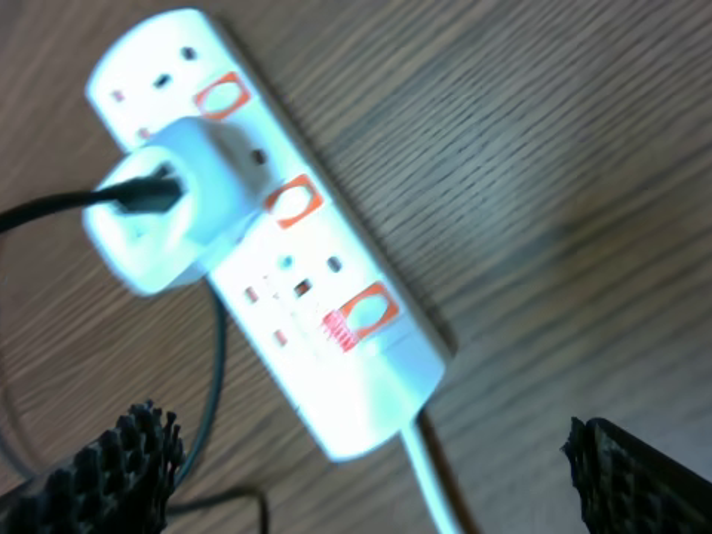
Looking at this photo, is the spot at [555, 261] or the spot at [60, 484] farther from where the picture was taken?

The spot at [555, 261].

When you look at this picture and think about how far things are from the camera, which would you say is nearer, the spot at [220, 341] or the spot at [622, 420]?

The spot at [622, 420].

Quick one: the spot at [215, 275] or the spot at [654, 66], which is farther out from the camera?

The spot at [215, 275].

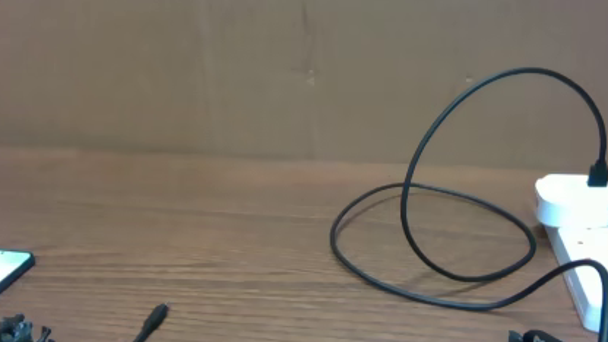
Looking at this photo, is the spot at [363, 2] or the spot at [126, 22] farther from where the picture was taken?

The spot at [126, 22].

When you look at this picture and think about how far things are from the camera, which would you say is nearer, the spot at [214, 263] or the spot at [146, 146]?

The spot at [214, 263].

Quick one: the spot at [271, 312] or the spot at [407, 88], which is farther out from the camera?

The spot at [407, 88].

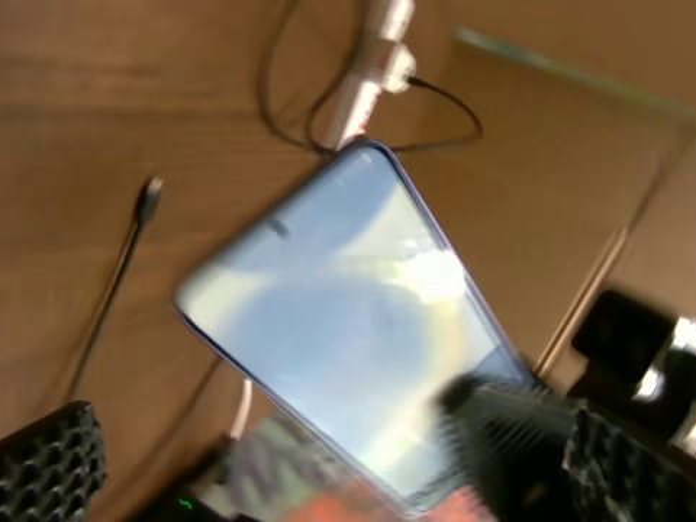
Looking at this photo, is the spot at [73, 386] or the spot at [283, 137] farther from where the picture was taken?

The spot at [283, 137].

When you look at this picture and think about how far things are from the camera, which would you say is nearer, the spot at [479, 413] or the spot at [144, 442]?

The spot at [479, 413].

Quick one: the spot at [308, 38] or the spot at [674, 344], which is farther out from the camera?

The spot at [308, 38].

